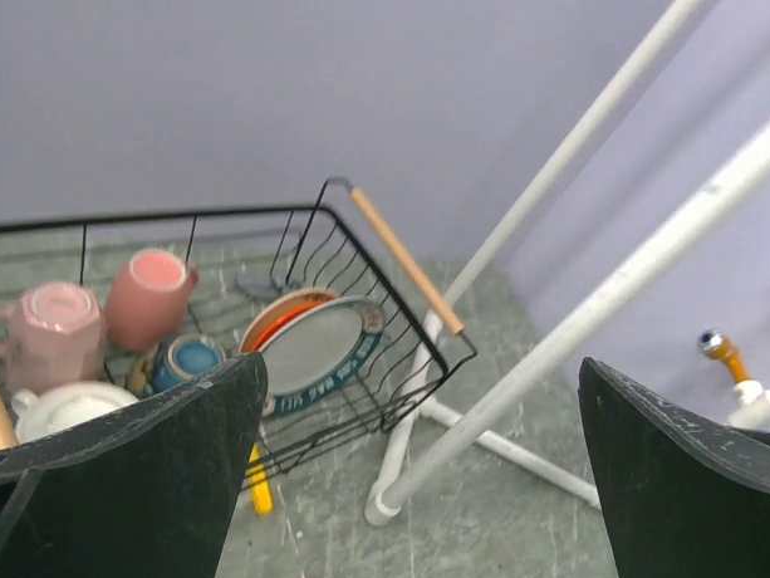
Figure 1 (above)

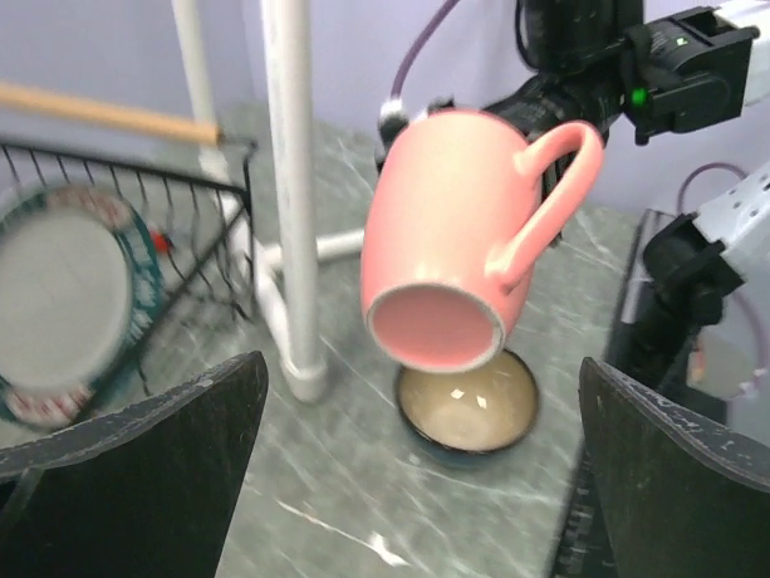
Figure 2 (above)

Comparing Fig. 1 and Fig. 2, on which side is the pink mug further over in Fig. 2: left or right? Right.
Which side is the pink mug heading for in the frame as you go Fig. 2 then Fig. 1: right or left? Left.
